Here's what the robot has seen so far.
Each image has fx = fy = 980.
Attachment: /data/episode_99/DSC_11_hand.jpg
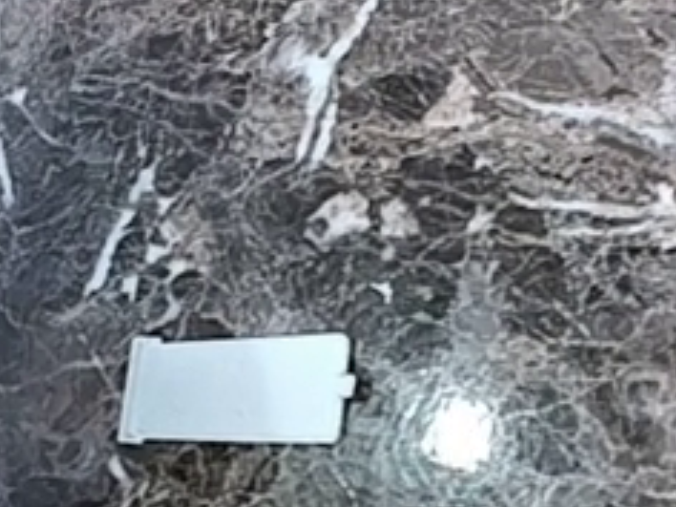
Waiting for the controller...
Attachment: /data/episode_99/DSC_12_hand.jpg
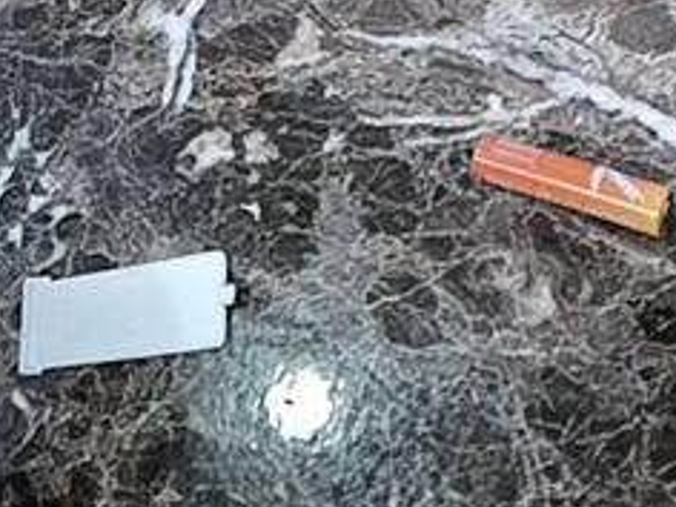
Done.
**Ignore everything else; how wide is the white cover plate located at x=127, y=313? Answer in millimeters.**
25

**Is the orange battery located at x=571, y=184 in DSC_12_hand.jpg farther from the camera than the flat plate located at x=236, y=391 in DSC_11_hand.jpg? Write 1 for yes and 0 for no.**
0

